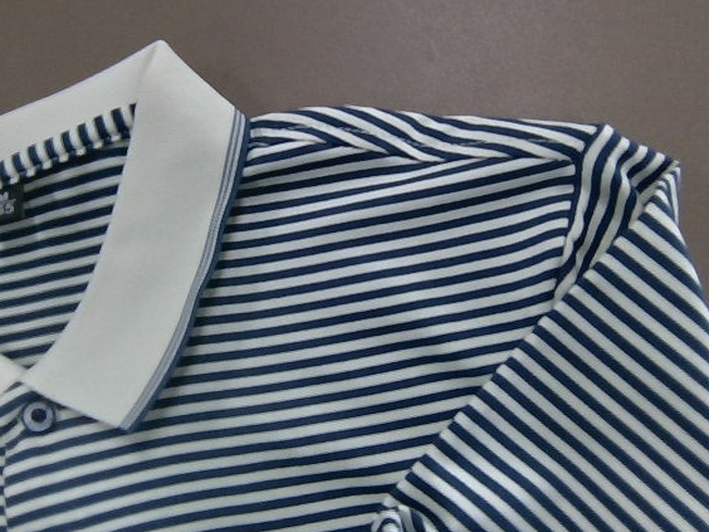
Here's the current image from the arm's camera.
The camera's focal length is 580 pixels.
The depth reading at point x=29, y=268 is 210 mm.
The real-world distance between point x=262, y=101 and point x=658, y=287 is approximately 146 mm.
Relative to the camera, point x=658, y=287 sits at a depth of 174 mm.
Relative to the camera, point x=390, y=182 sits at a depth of 198 mm.
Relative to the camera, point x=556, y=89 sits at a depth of 203 mm.
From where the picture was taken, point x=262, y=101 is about 213 mm away.
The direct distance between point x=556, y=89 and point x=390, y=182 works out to 67 mm.
